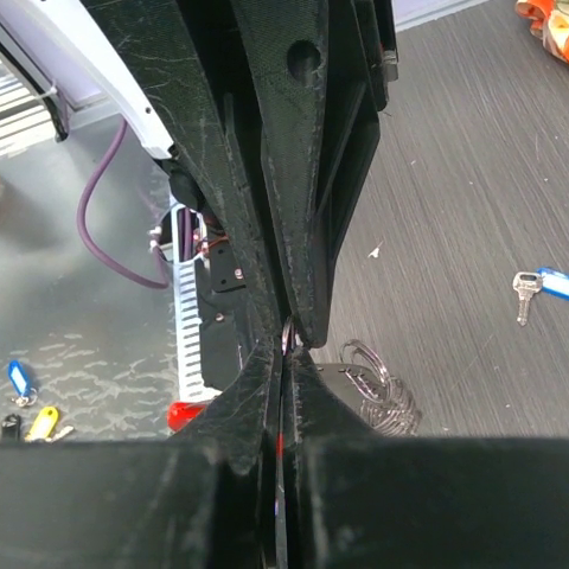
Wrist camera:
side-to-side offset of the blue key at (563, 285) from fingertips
Right by 9.8 inches
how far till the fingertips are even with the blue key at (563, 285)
8.7 inches
